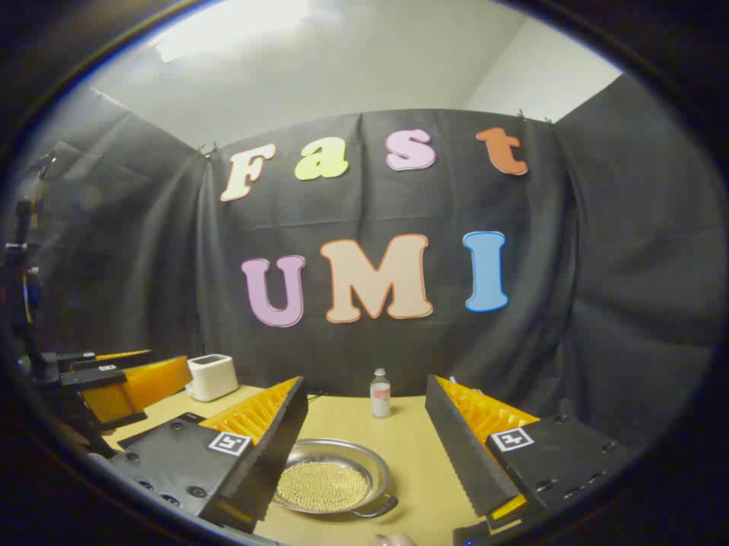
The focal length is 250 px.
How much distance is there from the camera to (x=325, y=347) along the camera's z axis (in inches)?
33.64

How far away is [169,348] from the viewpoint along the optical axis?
706 mm

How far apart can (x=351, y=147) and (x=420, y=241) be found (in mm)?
535

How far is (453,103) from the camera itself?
954 mm

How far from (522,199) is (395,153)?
557 mm

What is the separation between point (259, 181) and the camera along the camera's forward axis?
0.94 m

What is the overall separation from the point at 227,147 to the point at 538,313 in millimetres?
1684

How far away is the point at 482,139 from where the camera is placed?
0.82 meters

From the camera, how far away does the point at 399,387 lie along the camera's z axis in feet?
2.66

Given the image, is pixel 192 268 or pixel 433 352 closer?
pixel 433 352

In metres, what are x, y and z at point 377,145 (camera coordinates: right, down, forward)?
(0.053, -0.602, 0.885)

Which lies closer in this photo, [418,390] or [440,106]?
[418,390]

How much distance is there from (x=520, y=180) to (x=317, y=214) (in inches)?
33.54

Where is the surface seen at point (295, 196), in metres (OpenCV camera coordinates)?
(-0.278, -0.348, 0.909)

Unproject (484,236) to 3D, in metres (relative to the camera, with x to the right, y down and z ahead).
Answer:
(0.438, -0.152, 0.806)

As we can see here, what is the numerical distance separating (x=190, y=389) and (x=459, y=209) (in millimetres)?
1224

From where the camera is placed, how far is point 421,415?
62.9 centimetres

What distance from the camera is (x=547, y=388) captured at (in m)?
0.71

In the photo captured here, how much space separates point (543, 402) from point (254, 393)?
4.009 feet

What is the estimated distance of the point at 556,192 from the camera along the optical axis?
739 millimetres
